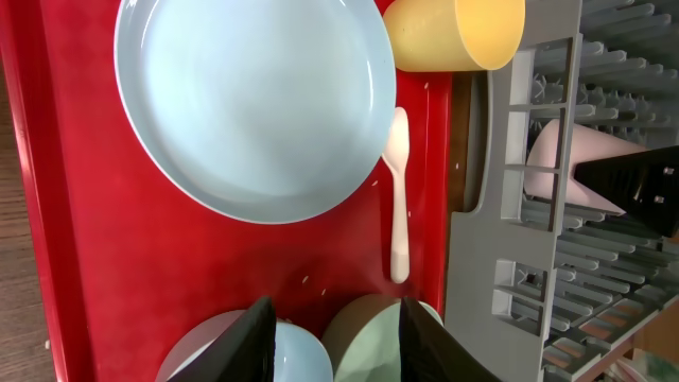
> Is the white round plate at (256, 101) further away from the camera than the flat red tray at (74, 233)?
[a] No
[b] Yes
b
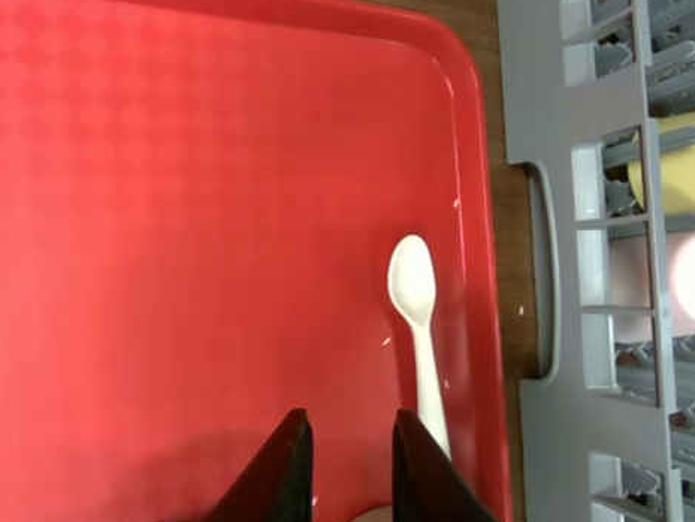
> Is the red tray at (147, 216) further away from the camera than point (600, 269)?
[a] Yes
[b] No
b
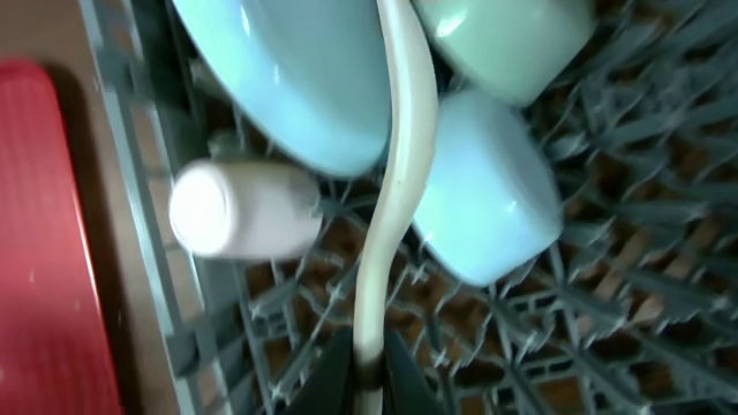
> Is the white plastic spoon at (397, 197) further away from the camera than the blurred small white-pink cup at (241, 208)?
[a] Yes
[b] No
b
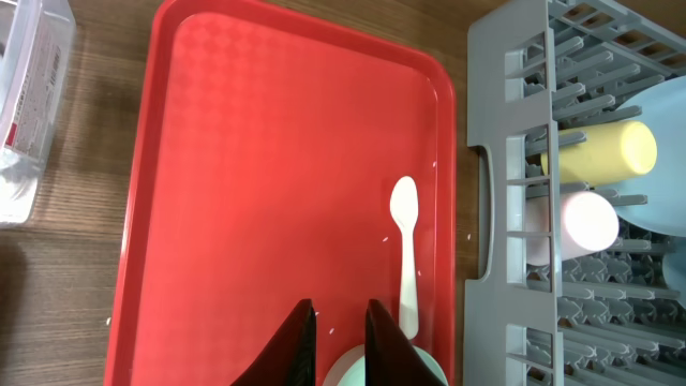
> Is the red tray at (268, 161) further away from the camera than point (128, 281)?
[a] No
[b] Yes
b
